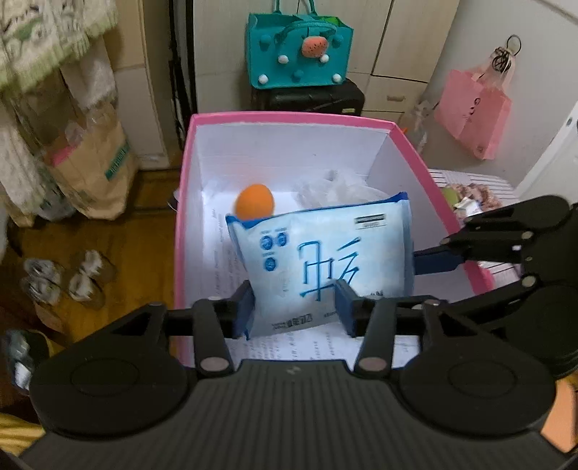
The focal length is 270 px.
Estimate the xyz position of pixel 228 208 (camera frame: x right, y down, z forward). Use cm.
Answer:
(-6.7, -1.7, 28.3)

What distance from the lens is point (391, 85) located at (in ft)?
3.25

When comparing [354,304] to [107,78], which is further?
[107,78]

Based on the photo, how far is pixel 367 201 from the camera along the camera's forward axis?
254 mm

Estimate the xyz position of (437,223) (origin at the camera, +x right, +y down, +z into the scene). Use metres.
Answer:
(0.121, 0.000, 0.201)

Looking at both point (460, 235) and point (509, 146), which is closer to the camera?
point (460, 235)

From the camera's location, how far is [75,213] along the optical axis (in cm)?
92.3

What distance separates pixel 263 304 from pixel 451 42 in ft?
4.16

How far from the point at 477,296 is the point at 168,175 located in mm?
1237

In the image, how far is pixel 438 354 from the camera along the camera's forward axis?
0.182 ft

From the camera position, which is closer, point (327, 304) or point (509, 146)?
point (327, 304)

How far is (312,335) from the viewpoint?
0.720 feet

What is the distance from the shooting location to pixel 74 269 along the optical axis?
0.77m

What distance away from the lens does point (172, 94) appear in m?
0.98

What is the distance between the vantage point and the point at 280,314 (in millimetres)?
149

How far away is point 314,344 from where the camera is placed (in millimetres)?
215

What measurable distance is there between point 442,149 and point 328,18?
28.86 inches

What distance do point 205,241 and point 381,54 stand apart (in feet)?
3.27

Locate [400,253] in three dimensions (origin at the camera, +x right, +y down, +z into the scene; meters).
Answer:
(0.074, 0.020, 0.173)

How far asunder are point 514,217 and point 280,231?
0.15 metres

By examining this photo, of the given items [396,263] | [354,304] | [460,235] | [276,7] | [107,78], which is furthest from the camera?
[107,78]

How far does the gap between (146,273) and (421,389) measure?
0.99 m

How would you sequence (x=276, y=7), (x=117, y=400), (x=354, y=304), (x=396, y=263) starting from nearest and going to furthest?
(x=117, y=400), (x=354, y=304), (x=396, y=263), (x=276, y=7)
